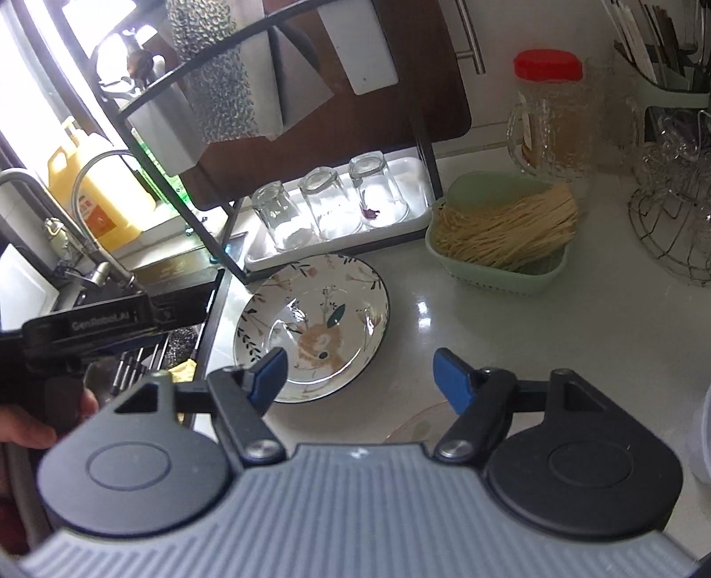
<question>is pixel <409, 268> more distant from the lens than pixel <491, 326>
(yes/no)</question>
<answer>yes</answer>
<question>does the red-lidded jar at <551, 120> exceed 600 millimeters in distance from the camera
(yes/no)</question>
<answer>no</answer>
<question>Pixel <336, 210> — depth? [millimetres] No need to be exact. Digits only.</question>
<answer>436</answer>
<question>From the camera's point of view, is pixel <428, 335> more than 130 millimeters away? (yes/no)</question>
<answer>yes</answer>
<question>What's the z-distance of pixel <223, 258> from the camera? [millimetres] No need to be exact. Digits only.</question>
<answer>415</answer>
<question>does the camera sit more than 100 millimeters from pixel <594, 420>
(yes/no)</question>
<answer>no</answer>
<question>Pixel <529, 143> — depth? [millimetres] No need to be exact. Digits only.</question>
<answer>319</answer>
